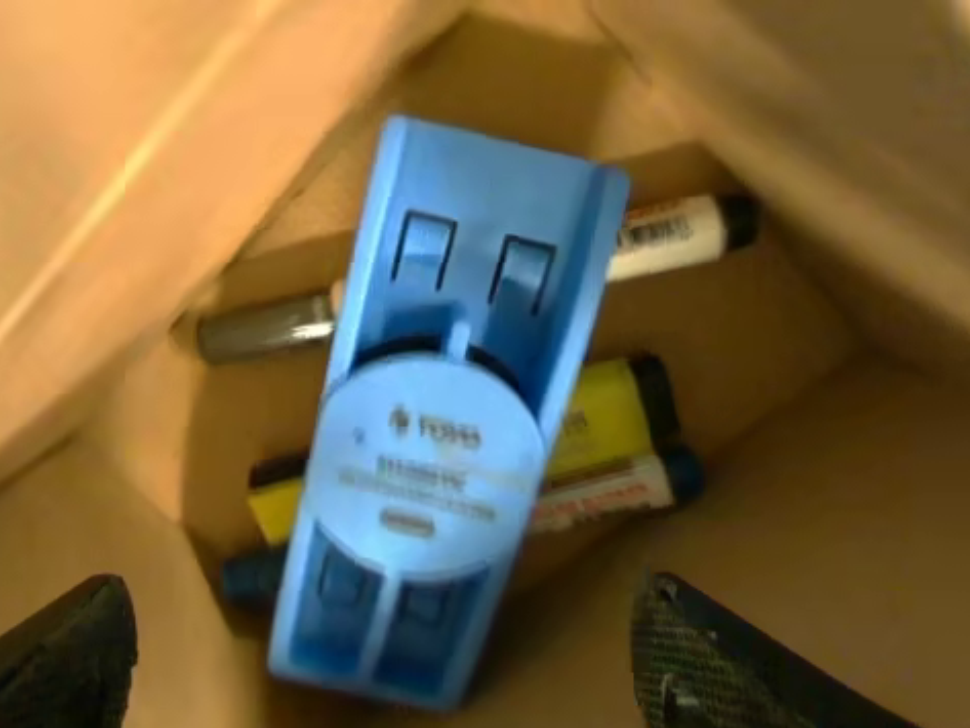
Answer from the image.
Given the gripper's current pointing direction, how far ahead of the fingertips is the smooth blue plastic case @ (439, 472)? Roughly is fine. 5 centimeters.
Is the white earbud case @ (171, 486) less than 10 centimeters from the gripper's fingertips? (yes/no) No white earbud case visible.
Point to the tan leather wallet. Not in the image.
